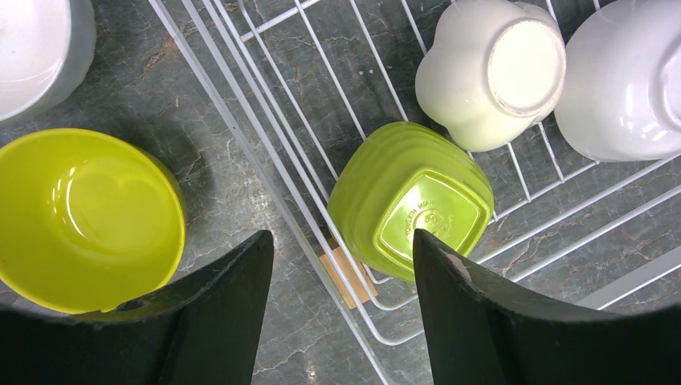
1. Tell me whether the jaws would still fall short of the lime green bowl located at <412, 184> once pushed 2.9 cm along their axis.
Yes
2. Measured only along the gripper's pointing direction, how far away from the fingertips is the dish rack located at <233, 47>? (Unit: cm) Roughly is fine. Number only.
14
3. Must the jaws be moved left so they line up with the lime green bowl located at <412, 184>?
No
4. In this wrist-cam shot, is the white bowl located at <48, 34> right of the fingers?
No
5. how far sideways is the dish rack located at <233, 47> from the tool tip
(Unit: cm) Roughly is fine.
left by 7
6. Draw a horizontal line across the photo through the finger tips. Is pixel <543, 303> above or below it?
Below
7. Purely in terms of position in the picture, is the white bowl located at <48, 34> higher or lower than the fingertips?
Higher
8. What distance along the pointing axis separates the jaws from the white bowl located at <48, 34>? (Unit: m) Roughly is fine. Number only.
0.13
